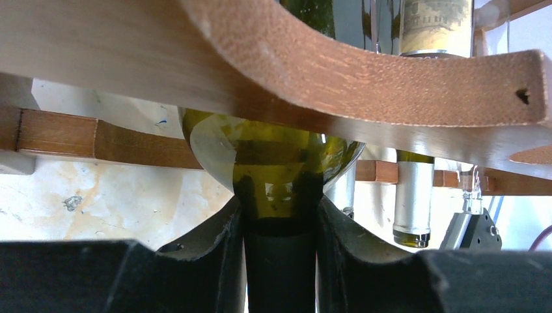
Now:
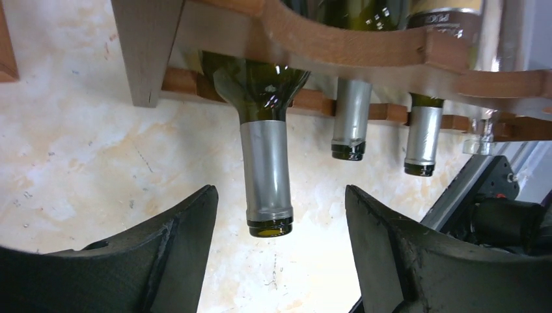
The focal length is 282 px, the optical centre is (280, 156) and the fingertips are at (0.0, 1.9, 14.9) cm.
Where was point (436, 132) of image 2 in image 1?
[430, 192]
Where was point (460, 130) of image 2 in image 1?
[450, 187]
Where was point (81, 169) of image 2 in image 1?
out of view
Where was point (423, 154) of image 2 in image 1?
[416, 220]
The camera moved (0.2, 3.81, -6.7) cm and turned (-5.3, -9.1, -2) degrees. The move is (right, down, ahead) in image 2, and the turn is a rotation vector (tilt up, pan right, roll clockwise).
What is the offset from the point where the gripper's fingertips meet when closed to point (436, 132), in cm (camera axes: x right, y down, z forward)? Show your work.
Same point in image 1: (430, 192)
Lens distortion: small
Corrected for the turn = (430, 192) rotated by (5.3, 9.1, 2) degrees = (491, 175)
Shift in x = 491 - 436 = 55 px
Pixels from centre = 491 - 280 = 211 px
Depth = (focal length * move right - pixels from centre * move ahead) / shift = (282 * 0.2 - 211 * (-6.7)) / 55 = (56.4 - (-1413.7)) / 55 = 1470.1 / 55 = 26.7 cm
Right of the camera = (x - centre x) * depth / focal length = (436 - 280) * 26.7 / 282 = 14.8 cm
Down from the camera = (y - centre y) * depth / focal length = (132 - 156) * 26.7 / 282 = -2.3 cm
From the fingertips = (right, down, depth) - fingertips = (14.8, -2.3, 26.7) - (0.0, 1.9, 14.9) = (14.8, -4.2, 11.8) cm
Is that point where the fingertips would close? no
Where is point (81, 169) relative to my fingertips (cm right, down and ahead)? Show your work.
Same point in image 1: out of view, so can't triangulate
Estimated depth ~ 18.7 cm
Right of the camera ~ -13.4 cm
Down from the camera ~ 0.9 cm
From the fingertips = (right, down, depth) - fingertips = (-13.4, 0.9, 18.7) - (0.0, 1.9, 14.9) = (-13.4, -1.0, 3.8) cm
Is that point where the fingertips would close? no
